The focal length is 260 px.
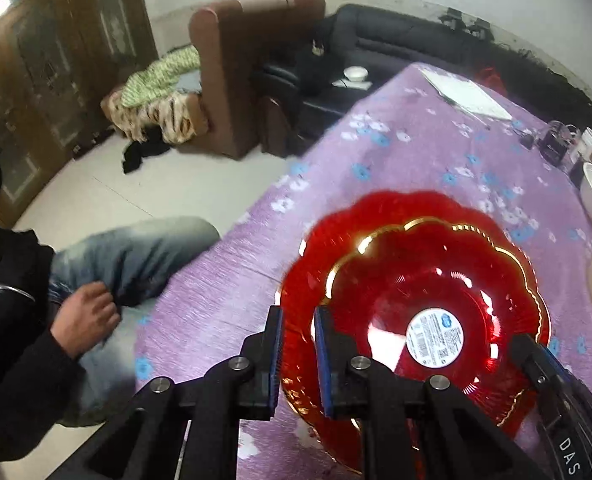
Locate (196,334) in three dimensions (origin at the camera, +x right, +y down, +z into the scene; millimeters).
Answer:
(-70, 66, 165)

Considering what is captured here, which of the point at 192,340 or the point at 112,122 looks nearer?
the point at 192,340

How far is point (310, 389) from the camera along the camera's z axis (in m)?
0.11

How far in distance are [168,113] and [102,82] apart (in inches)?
61.98

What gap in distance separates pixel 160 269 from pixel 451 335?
447 millimetres

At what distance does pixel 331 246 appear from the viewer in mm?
159

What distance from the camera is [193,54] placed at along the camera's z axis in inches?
48.74

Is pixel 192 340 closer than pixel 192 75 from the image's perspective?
Yes

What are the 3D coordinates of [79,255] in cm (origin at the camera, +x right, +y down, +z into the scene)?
(-39.2, 2.5, 34.8)

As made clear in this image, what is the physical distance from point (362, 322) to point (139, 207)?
149.1cm

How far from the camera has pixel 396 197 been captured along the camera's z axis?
17.6cm

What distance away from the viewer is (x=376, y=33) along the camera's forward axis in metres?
1.05

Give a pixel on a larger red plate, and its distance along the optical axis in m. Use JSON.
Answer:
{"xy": [378, 210], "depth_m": 0.171}

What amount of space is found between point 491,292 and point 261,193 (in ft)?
3.95

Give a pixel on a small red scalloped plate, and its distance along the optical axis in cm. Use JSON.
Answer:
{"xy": [432, 306], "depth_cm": 15.6}

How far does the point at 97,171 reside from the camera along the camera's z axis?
62.13 inches

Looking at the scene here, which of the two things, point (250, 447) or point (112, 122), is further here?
point (112, 122)

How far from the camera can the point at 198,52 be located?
0.90 meters

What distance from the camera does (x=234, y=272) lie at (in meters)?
0.19
